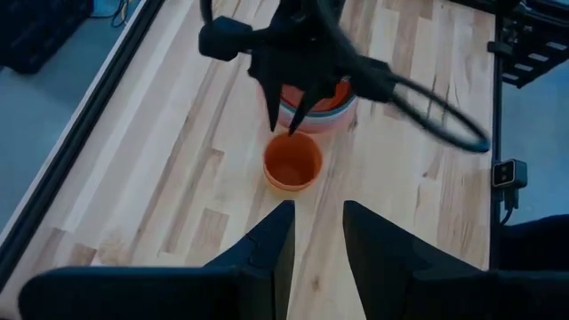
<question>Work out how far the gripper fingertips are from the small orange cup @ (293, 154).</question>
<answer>33.9 cm</answer>
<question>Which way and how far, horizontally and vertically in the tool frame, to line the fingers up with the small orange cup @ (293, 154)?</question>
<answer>0.1 cm to the left, then 8.4 cm down</answer>
